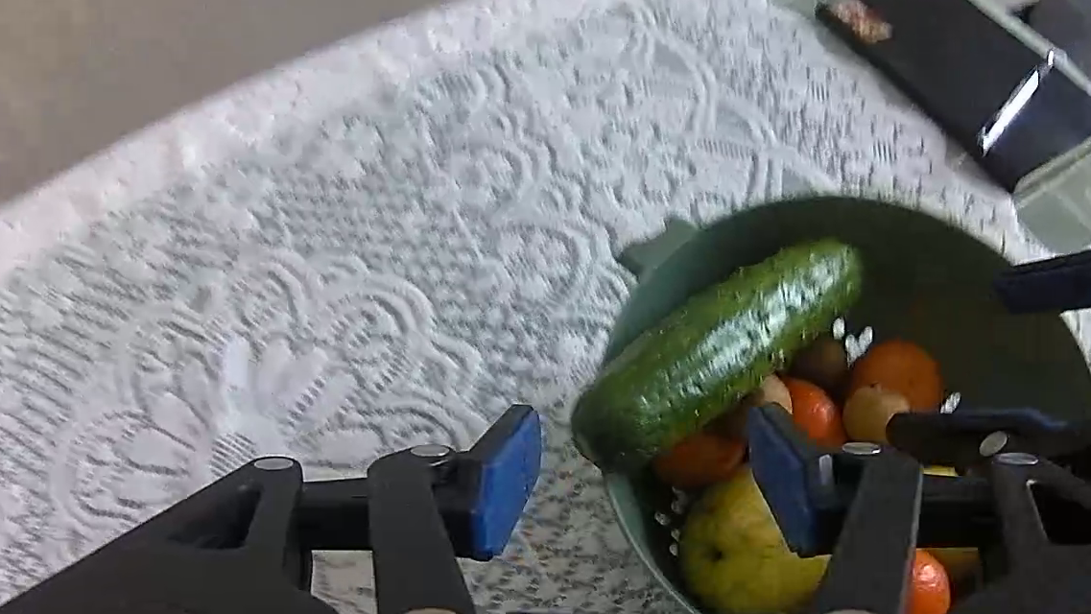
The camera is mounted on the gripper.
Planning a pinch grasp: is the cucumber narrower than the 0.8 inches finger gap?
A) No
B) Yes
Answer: A
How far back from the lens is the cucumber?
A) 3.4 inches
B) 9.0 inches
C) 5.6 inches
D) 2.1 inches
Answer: B
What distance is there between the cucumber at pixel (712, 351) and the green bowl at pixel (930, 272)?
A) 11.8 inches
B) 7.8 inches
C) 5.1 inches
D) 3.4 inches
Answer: C
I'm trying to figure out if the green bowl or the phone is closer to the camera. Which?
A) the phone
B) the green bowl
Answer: B
